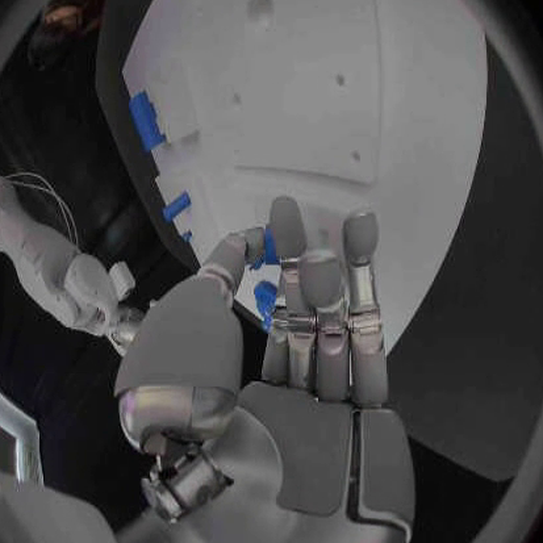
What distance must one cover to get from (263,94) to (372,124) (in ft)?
0.213

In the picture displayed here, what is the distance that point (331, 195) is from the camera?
0.357ft

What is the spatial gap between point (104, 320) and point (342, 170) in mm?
332

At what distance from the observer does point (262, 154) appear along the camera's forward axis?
11.7cm

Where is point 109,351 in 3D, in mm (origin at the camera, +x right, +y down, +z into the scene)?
(-1045, 408, 823)

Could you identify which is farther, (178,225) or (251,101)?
(178,225)

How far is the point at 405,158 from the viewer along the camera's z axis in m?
0.072

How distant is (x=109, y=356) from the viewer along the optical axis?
797 millimetres

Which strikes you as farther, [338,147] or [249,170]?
[249,170]

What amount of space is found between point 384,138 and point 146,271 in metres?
1.176

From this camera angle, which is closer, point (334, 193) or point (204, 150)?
point (334, 193)

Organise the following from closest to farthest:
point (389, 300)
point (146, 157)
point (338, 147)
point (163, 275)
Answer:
point (338, 147) → point (389, 300) → point (146, 157) → point (163, 275)

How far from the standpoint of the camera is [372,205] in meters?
0.099

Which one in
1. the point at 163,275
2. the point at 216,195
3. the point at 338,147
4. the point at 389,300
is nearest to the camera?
the point at 338,147

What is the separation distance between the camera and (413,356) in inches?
5.28

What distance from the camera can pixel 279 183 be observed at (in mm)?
128

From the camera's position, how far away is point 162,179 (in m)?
0.228

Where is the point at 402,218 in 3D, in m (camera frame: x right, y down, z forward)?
(0.077, -0.025, 0.089)

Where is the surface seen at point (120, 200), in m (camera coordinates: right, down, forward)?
(-0.744, -0.296, 0.675)

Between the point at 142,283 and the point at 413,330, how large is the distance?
122.7 cm

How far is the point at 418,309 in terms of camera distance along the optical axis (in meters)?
0.111

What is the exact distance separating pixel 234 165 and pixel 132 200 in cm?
91.6

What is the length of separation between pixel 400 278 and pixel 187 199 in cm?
22.5
